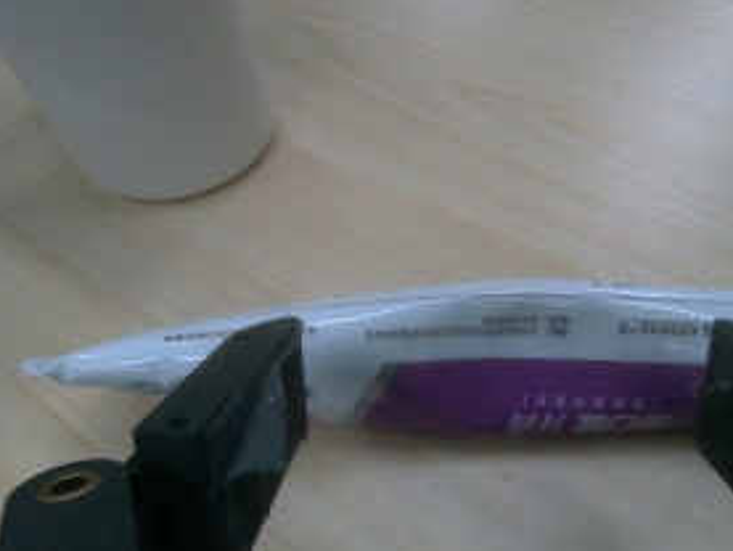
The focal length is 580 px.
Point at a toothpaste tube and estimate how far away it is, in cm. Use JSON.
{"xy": [493, 358], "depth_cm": 13.0}
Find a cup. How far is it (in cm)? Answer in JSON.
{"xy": [136, 67], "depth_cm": 15.9}
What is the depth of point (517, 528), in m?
0.132
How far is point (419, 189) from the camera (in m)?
0.201
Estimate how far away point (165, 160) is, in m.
0.184
